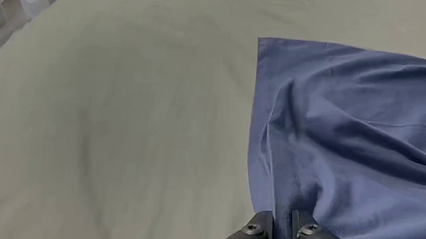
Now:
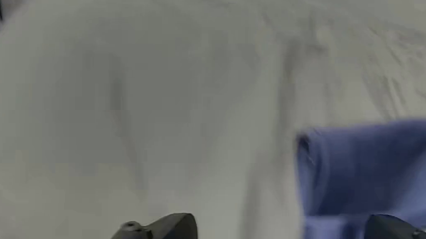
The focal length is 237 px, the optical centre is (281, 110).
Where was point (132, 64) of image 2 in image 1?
[100, 126]
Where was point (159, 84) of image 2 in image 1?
[124, 149]
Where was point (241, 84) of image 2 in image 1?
[199, 151]
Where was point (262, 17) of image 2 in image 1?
[227, 65]
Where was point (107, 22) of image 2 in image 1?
[80, 71]
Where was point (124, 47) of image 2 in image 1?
[94, 104]
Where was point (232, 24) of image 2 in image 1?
[195, 75]
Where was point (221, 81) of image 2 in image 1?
[180, 147]
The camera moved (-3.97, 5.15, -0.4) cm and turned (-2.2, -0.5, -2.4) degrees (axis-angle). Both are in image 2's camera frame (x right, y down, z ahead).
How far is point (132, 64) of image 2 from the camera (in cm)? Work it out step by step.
In image 1: (100, 126)
Lens distortion: too large to triangulate
Estimated depth ~ 22.6 cm
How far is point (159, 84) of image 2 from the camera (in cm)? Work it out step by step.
In image 1: (124, 149)
Lens distortion: too large to triangulate
Estimated depth ~ 21.2 cm
